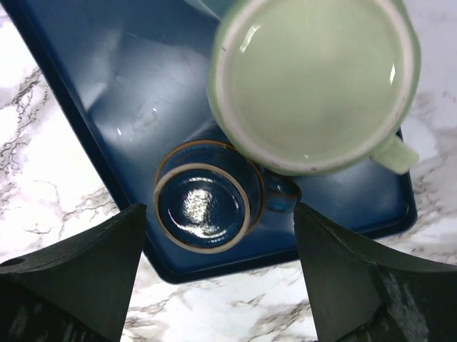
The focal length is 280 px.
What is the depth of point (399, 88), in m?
0.101
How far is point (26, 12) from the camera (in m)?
0.195
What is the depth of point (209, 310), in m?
0.274
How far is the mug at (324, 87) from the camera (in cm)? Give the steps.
Physical size ≈ 7.8 cm
Edge pixels: (208, 87), (416, 87)
Apparent size = 416 − 208 = 208 px
Depth = focal length × physical size / apparent size = 280 × 7.8 / 208 = 10.5 cm
